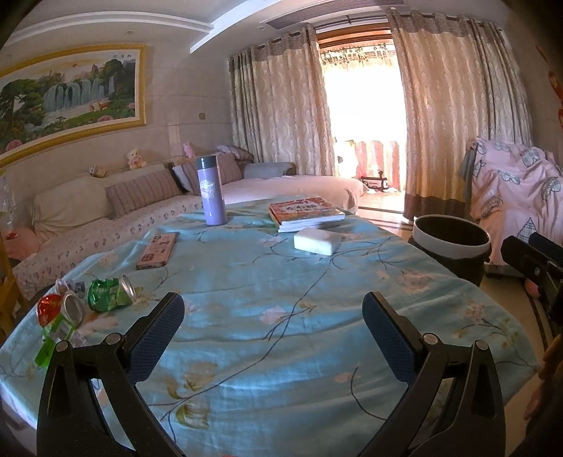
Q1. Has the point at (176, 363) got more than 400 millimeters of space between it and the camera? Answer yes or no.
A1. No.

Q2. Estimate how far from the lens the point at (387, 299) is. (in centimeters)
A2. 24.0 centimeters.

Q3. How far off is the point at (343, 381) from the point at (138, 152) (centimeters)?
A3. 229.0 centimeters.

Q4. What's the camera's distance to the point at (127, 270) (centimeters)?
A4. 37.2 centimeters.

